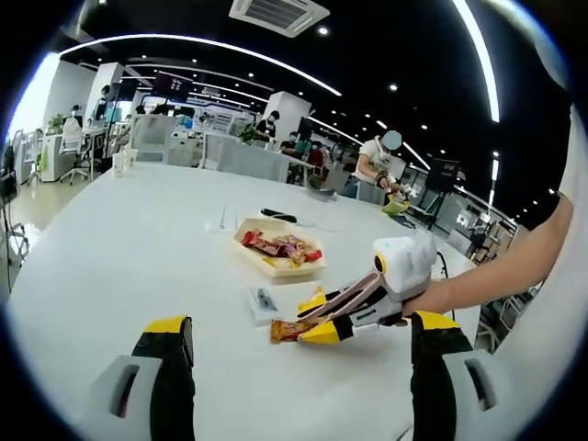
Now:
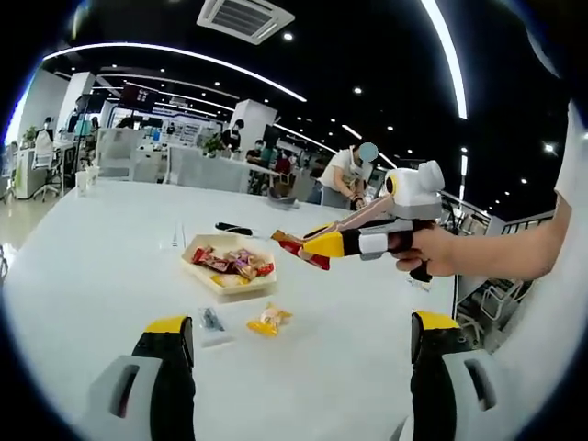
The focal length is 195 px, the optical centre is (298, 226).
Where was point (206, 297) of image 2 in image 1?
[258, 278]
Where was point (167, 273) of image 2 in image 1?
[216, 253]
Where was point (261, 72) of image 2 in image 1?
[296, 64]
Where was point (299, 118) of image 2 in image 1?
[333, 112]
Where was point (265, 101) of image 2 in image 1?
[300, 94]
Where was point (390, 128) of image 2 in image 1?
[423, 126]
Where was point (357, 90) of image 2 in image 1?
[393, 87]
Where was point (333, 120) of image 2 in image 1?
[367, 116]
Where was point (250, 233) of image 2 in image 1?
[295, 221]
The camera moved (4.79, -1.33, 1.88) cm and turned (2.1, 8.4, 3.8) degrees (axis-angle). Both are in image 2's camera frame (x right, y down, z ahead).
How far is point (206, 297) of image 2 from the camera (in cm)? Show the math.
In image 1: (258, 278)
Lens distortion: too large to triangulate
Estimated depth: about 30.0 cm
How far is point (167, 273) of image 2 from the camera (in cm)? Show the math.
In image 1: (216, 253)
Lens distortion: too large to triangulate
Estimated depth: about 30.8 cm
